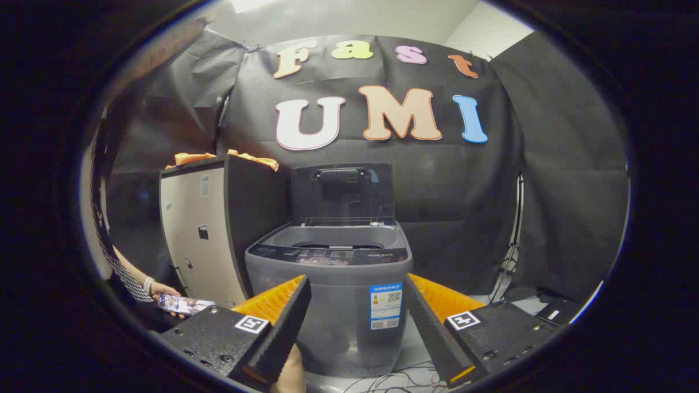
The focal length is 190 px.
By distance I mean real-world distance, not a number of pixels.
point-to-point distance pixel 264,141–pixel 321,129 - 28.4 centimeters.
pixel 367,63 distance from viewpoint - 76.8 centimeters.
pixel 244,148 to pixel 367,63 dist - 82.0 centimeters.
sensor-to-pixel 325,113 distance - 79.1 centimeters.
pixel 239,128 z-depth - 81.1 centimeters.
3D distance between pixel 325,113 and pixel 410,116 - 38.5 centimeters.
